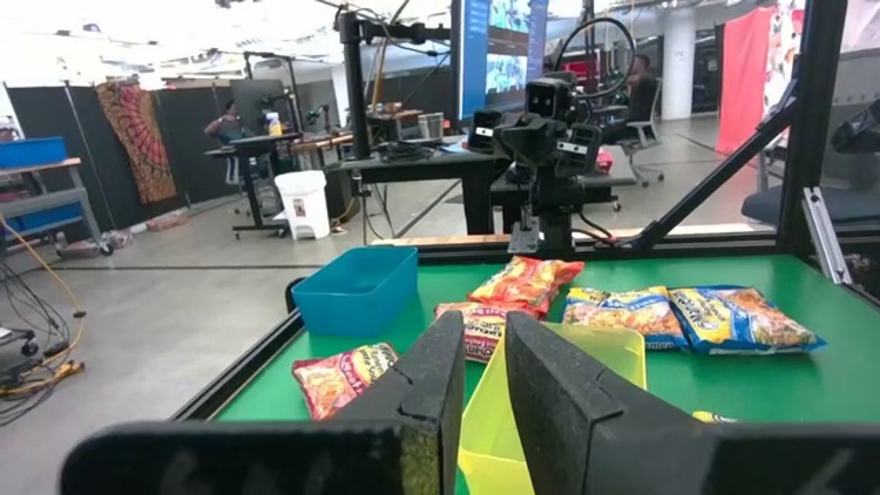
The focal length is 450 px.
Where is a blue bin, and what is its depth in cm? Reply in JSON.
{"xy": [352, 297], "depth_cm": 56.1}
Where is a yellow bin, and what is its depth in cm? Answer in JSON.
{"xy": [622, 356], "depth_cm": 41.7}
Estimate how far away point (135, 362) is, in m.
2.367
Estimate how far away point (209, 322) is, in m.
2.731
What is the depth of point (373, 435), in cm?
3.5
